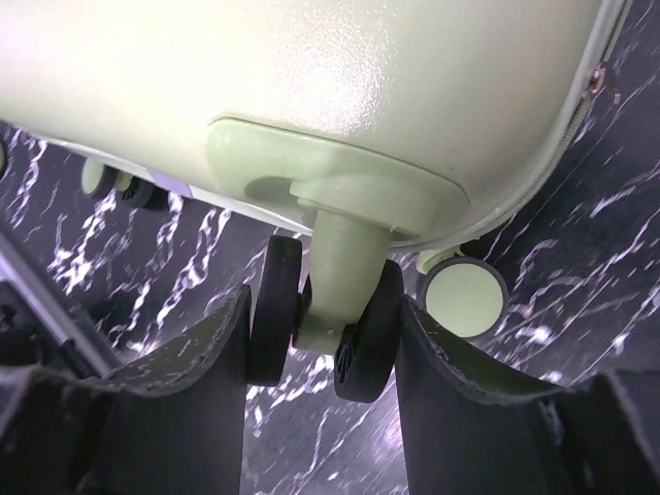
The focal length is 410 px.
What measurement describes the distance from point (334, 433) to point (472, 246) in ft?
0.624

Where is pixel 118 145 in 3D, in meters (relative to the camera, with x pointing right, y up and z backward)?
(-0.079, 0.039, -0.147)

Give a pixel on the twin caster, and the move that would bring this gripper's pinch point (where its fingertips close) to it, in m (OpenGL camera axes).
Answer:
(275, 322), offset (-0.016, -0.002, 0.027)

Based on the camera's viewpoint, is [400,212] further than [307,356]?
No

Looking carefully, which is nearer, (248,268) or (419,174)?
(419,174)

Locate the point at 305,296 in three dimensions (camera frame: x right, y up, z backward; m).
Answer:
(-0.009, -0.014, -0.128)

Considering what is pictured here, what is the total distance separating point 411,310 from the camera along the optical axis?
118 millimetres

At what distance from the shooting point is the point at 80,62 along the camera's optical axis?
0.128 m

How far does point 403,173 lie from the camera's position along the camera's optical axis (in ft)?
0.349

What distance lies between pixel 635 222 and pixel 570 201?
4.0 cm

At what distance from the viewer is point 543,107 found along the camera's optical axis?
0.365 ft

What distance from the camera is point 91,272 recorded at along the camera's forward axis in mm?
446

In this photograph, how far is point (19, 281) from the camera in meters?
0.491

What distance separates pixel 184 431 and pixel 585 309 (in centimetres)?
28.3

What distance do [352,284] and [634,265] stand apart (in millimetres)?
236

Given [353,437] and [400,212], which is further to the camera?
[353,437]

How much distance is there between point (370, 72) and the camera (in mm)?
97

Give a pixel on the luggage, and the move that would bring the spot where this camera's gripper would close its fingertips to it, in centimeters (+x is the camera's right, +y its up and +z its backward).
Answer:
[309, 72], offset (-0.4, 6.4, 4.9)

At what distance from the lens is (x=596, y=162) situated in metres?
0.269
